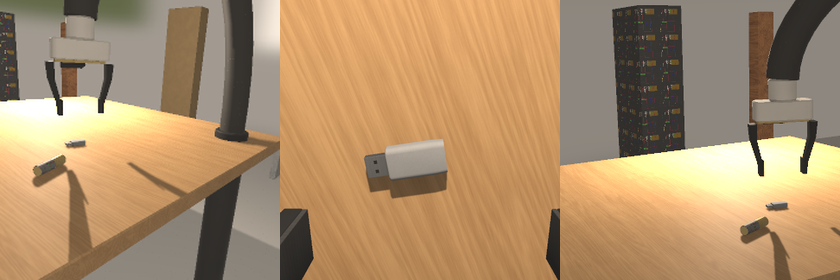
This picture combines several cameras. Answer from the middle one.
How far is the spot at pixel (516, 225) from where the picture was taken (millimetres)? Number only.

185

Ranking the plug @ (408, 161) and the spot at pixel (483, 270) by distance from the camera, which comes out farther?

spot at pixel (483, 270)

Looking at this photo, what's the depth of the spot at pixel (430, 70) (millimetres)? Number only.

161

